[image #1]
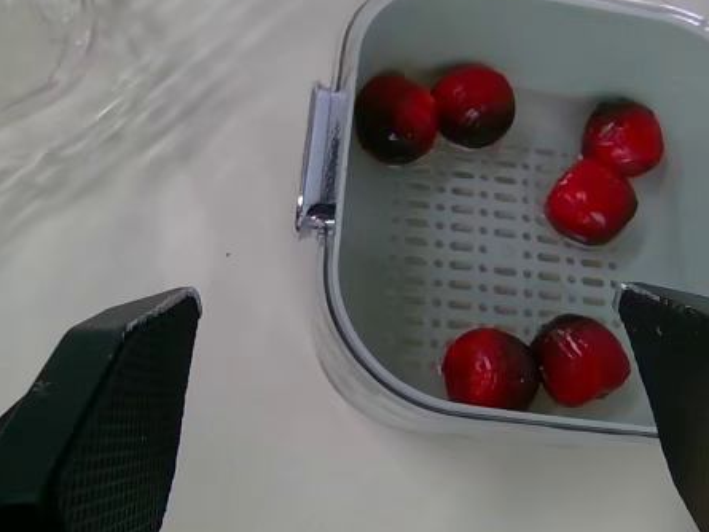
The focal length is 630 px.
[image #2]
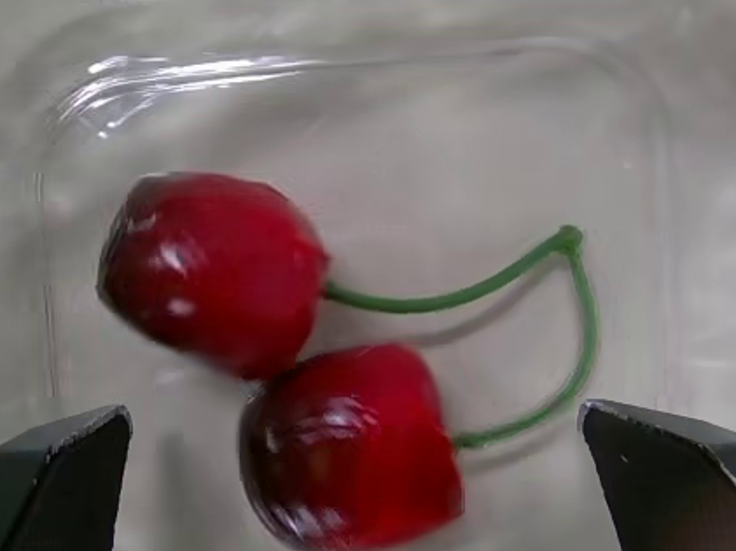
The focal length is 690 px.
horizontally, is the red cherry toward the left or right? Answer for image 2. Left
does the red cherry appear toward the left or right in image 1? Right
